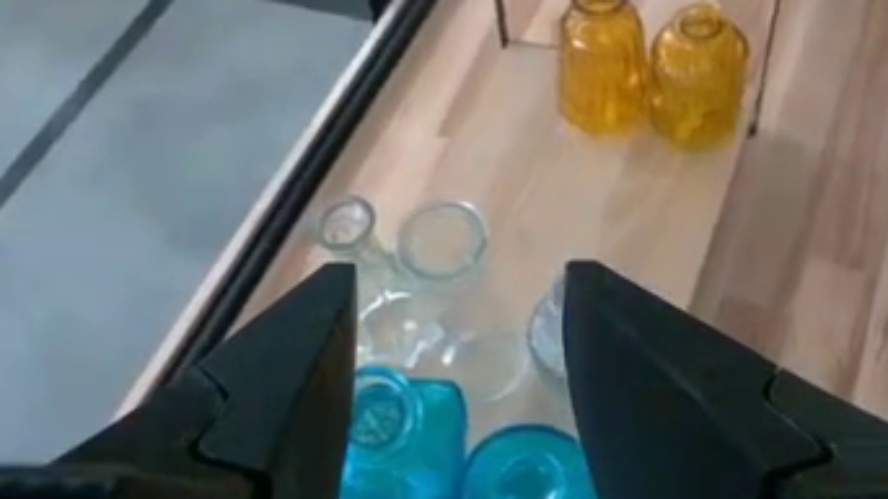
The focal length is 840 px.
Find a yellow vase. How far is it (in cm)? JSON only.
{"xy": [702, 50], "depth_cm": 51.8}
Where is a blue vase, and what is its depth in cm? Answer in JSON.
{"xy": [407, 430], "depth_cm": 39.6}
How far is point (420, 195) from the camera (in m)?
0.668
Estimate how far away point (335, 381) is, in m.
0.086
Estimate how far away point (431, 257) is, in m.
0.542
